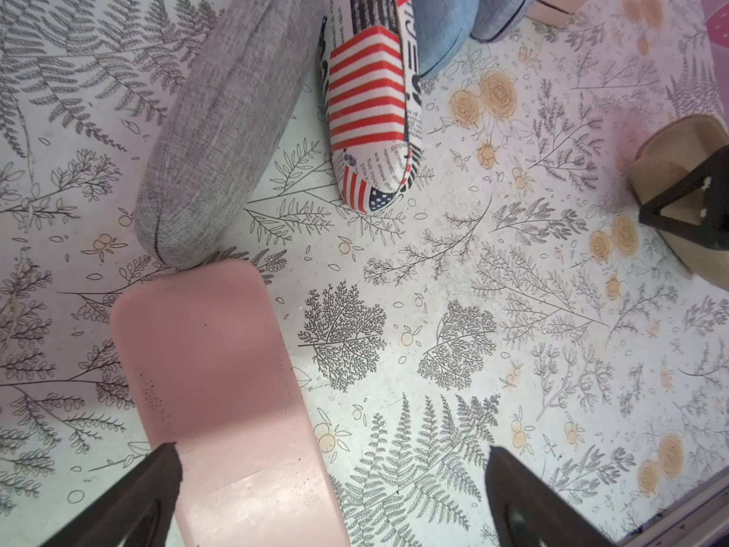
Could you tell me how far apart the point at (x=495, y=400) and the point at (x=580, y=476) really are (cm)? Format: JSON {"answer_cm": 10.6}
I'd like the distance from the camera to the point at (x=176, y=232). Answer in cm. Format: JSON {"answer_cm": 11.3}
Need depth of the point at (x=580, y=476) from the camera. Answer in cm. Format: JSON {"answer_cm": 26.0}
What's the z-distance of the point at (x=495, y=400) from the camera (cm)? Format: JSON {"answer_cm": 23.5}
